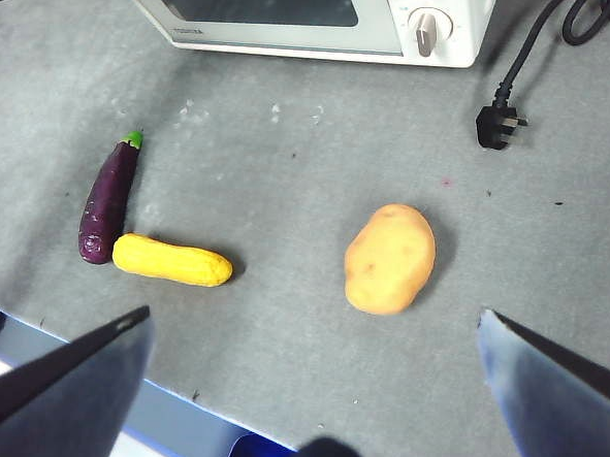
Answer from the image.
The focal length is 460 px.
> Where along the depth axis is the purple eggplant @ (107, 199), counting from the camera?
That's 51.4 cm.
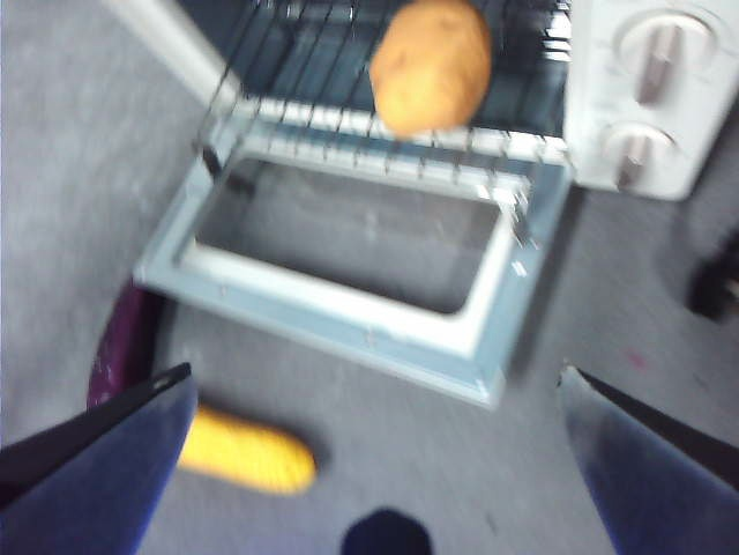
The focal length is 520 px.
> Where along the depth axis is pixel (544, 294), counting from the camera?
That's 35.7 cm.
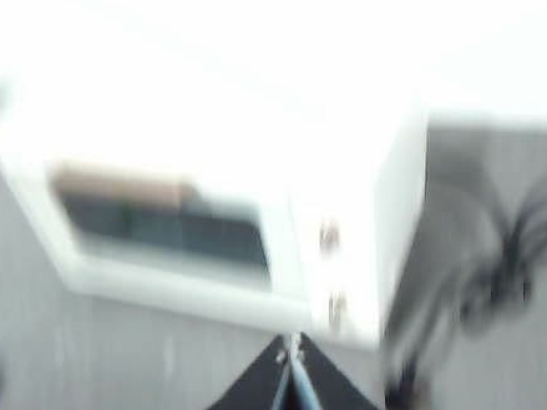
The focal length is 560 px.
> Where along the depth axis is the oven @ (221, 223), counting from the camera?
That's 48.8 cm.
